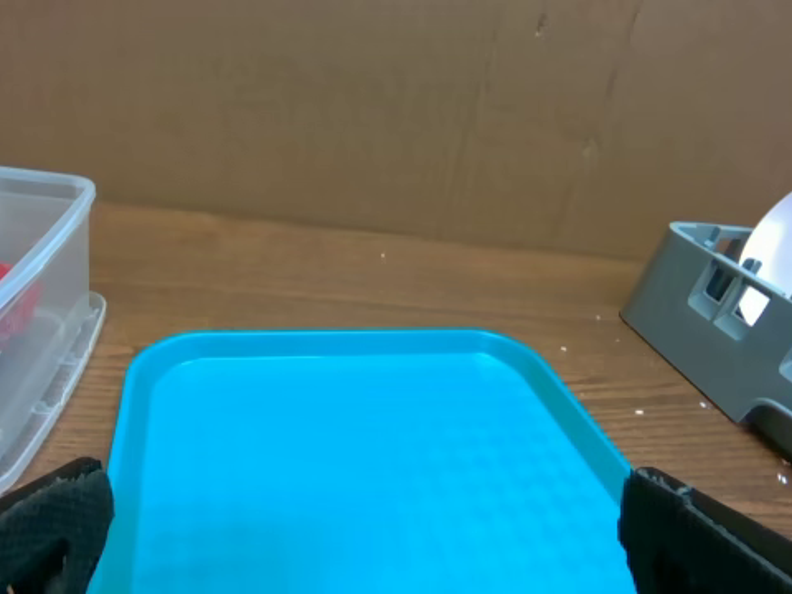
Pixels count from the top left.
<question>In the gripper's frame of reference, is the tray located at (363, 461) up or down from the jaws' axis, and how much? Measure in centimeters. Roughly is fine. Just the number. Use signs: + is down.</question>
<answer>16</answer>
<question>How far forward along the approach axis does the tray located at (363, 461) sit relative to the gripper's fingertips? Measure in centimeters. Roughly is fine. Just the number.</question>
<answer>17</answer>
